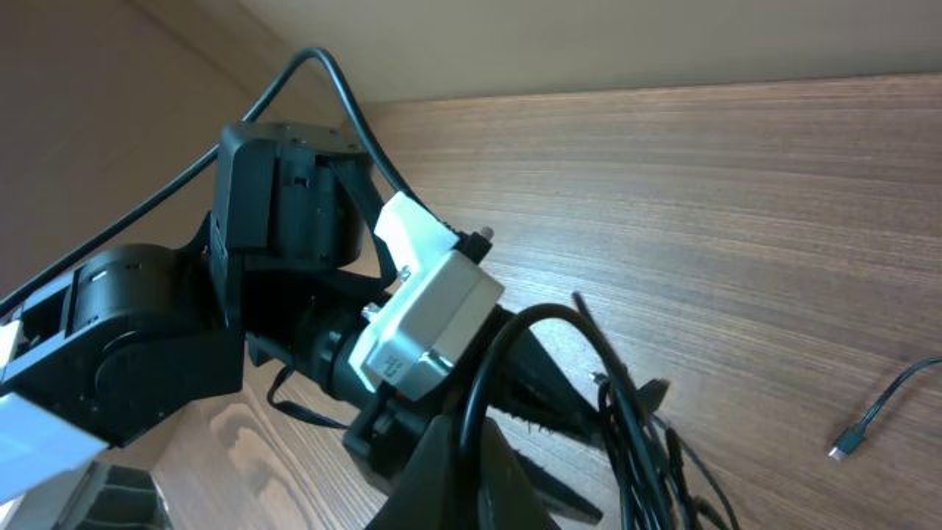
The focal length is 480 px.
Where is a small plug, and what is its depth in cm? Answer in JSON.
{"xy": [851, 439], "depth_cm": 30.8}
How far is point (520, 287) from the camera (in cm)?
52.6
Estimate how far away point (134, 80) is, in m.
0.757
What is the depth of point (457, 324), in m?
0.156
